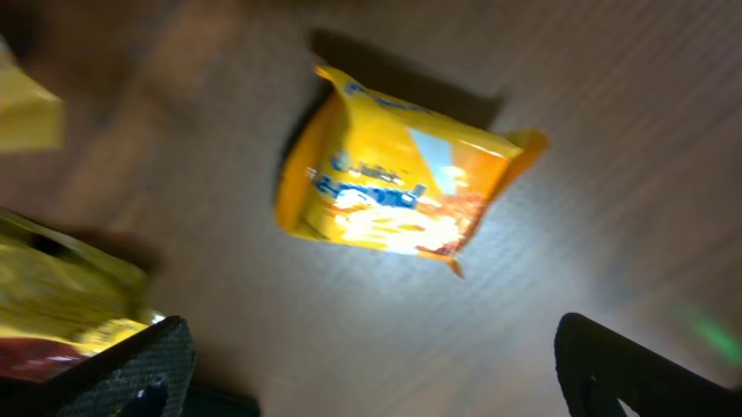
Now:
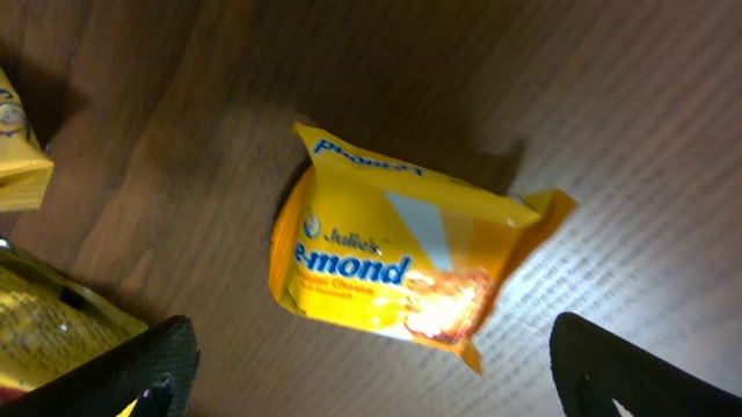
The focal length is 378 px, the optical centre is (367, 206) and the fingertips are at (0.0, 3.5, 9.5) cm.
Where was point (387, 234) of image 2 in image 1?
[406, 166]
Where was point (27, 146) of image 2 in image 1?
[28, 80]
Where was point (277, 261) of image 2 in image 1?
[290, 194]
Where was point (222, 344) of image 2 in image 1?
[220, 280]
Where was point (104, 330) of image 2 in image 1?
[93, 277]
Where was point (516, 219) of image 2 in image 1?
[505, 153]
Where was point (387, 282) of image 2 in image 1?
[403, 206]
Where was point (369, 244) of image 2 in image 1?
[390, 175]
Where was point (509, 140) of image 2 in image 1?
[495, 87]
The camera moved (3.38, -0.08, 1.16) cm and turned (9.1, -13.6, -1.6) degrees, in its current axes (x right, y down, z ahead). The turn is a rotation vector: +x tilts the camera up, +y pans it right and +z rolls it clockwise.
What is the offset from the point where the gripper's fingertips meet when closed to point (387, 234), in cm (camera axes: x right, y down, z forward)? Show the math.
Match in image 1: (406, 166)
Lens distortion: small
Without the rotation = (406, 166) rotated by (-9.1, 13.6, 1.6) degrees = (501, 228)
Parallax in x = 501 - 387 = 114 px
Pixels from centre = 501 - 367 = 134 px
Depth = (focal length × move right - pixels from centre × move ahead) / parallax = (378 × 3.38 - 134 × 1.16) / 114 = (1277.64 - 155.44) / 114 = 1122.2 / 114 = 9.8 cm
Right of the camera = (x - centre x) × depth / focal length = (387 - 367) × 9.8 / 378 = 0.5 cm
Down from the camera = (y - centre y) × depth / focal length = (234 - 206) × 9.8 / 378 = 0.7 cm
From the fingertips = (right, down, depth) - fingertips = (0.5, 0.7, 9.8) - (0.0, 3.5, 9.5) = (0.5, -2.8, 0.3) cm
Would closing now pinch that exact spot? no
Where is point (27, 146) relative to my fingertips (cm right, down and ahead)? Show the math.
Match in image 1: (28, 80)
Lens distortion: small
Without the rotation = (28, 80) rotated by (-9.1, 13.6, 1.6) degrees = (174, 151)
Parallax in x = 174 - 27 = 147 px
Pixels from centre = 174 - 367 = -193 px
Depth = (focal length × move right - pixels from centre × move ahead) / parallax = (378 × 3.38 - (-193) × 1.16) / 147 = (1277.64 - (-223.88)) / 147 = 1501.52 / 147 = 10.2 cm
Right of the camera = (x - centre x) × depth / focal length = (27 - 367) × 10.2 / 378 = -9.2 cm
Down from the camera = (y - centre y) × depth / focal length = (146 - 206) × 10.2 / 378 = -1.6 cm
From the fingertips = (right, down, depth) - fingertips = (-9.2, -1.6, 10.2) - (0.0, 3.5, 9.5) = (-9.2, -5.1, 0.7) cm
Would closing now pinch that exact spot? no
